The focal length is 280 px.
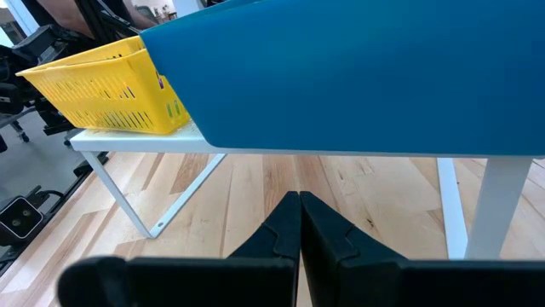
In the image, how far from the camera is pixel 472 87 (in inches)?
3.67

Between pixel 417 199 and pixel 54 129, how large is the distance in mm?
881

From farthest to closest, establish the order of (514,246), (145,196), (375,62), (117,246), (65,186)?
(65,186)
(145,196)
(117,246)
(514,246)
(375,62)

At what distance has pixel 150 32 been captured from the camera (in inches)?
4.91

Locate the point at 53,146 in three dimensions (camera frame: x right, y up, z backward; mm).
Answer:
(-541, 21, -679)

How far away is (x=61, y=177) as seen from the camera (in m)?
0.517

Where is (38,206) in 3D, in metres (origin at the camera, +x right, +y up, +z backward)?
(-0.337, -0.075, -0.397)

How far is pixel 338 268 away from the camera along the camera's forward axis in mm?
58

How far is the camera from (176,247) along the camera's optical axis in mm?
297

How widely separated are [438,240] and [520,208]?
78 mm

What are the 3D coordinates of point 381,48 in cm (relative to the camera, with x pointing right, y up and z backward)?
(3.7, 3.6, -9.4)

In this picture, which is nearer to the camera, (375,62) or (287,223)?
(287,223)

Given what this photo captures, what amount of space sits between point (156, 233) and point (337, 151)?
26.8cm

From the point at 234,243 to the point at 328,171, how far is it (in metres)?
0.140

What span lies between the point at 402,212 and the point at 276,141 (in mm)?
183

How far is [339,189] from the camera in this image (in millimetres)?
310

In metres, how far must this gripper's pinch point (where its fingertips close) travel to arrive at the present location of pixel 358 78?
0.052

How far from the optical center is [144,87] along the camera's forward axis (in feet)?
0.565

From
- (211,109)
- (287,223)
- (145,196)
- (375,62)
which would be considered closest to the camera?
(287,223)

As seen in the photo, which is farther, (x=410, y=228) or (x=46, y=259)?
(x=46, y=259)

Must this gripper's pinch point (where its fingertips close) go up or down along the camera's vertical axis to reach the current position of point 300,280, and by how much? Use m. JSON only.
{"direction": "down", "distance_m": 0.086}

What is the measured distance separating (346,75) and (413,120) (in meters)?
0.032

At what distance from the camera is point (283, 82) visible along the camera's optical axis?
117mm

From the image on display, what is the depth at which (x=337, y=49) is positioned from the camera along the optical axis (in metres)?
0.099

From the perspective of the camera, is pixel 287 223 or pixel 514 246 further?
pixel 514 246

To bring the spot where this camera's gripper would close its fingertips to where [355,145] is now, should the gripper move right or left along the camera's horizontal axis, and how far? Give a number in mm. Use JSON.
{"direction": "right", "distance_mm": 28}

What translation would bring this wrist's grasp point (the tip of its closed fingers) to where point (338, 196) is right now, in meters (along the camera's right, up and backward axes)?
(0.061, -0.027, -0.192)
